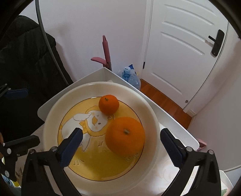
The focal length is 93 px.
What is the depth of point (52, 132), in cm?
12.8
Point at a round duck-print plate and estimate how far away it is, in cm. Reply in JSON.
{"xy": [151, 114], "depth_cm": 13.7}
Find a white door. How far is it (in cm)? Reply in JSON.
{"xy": [185, 49], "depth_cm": 59.6}
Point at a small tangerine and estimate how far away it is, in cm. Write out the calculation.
Pixel: (108, 104)
Edge pixels: (102, 112), (115, 96)
Size in pixels = √((115 − 102)² + (112 − 96)²) = 21 px
True size ≈ 3.5 cm
Depth = focal length × true size / size in pixels = 93 × 3.5 / 21 = 15.5 cm
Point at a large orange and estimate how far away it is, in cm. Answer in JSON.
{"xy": [125, 136], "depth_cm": 10.4}
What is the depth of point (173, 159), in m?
0.065
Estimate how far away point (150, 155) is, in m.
0.109
